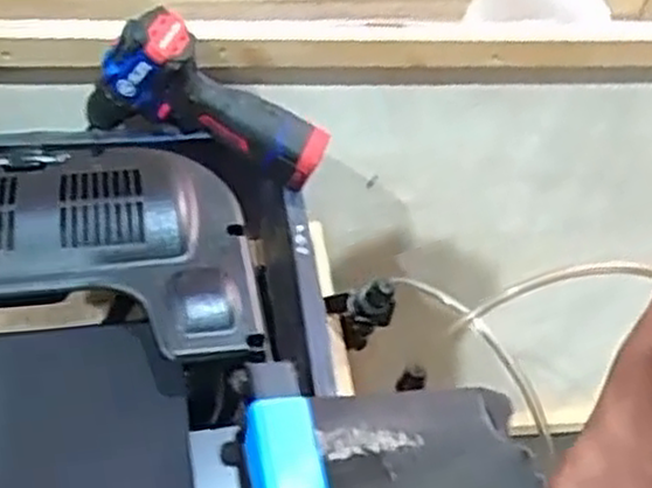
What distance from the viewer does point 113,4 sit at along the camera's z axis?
1474 mm

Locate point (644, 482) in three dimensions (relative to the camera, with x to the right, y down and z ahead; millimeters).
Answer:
(184, 138, 501)

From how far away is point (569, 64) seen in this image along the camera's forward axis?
0.861m

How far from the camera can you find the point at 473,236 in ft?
3.451

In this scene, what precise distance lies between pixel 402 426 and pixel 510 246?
631mm

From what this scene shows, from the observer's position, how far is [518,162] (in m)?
1.007

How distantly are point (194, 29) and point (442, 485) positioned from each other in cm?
47.7

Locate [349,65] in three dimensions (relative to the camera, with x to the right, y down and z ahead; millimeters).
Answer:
(23, -173, 829)

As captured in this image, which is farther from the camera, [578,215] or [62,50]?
[578,215]

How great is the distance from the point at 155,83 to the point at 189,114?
4.5cm

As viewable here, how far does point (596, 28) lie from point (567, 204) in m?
0.264

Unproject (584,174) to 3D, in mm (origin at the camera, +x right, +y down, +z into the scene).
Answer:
(308, -83, 1032)

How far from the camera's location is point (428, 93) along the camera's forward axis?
2.943ft

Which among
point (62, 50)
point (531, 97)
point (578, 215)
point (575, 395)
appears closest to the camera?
point (62, 50)

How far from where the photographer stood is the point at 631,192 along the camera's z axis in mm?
1055

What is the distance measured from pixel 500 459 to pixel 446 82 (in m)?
0.484

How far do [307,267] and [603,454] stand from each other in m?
0.306

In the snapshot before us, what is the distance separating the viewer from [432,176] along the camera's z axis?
0.989m

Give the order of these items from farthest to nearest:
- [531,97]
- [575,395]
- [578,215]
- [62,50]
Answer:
[575,395] > [578,215] > [531,97] > [62,50]

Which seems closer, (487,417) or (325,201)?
(487,417)

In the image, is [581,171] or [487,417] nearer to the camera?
[487,417]

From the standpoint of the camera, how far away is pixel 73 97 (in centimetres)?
82.2

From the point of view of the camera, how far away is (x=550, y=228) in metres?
1.064
